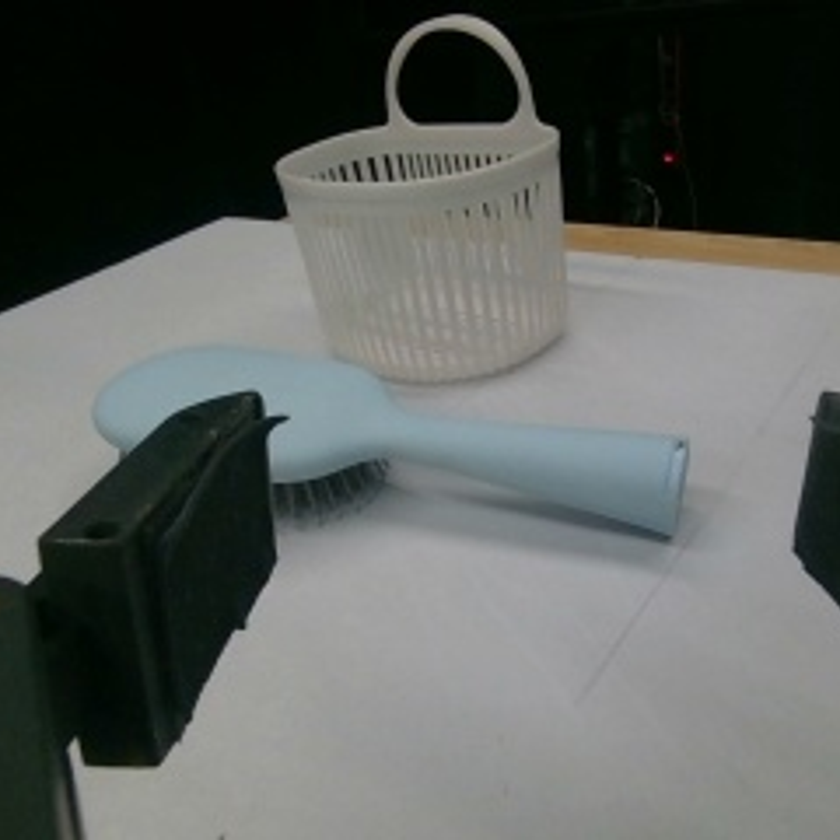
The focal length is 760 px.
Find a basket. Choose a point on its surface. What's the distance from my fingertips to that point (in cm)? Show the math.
Where the fingertips would meet: pixel (534, 464), depth ≈ 11.2 cm
Basket: pixel (421, 201), depth ≈ 28.8 cm
Forward = object depth - fingertip depth = 28.8 - 11.2 = 17.6 cm
Right of the fingertips ≈ -2.9 cm
Down from the fingertips ≈ -8.9 cm
Distance = sqrt(forward^2 + right^2 + down^2) = sqrt(17.6^2 + (-2.9)^2 + (-8.9)^2) = 19.9 cm
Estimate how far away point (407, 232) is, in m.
0.297
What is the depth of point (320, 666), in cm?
21.2
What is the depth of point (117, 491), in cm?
7.3
